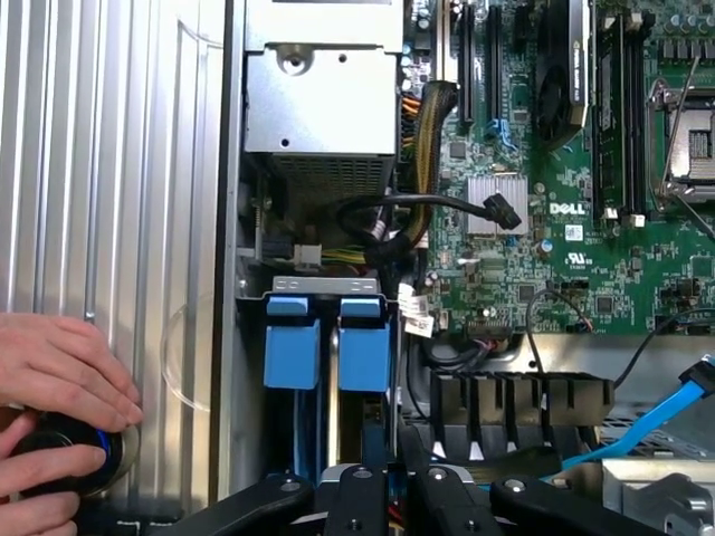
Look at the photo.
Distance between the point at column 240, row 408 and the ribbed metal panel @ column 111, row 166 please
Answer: ~261 millimetres
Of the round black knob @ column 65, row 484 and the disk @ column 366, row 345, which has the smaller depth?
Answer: The disk
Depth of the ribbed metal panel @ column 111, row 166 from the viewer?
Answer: ~361 millimetres
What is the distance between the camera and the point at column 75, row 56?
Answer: ~364 millimetres
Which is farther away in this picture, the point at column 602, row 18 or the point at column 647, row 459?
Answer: The point at column 602, row 18
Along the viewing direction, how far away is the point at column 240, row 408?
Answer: ~208 millimetres
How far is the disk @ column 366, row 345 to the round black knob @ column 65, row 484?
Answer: ~262 millimetres
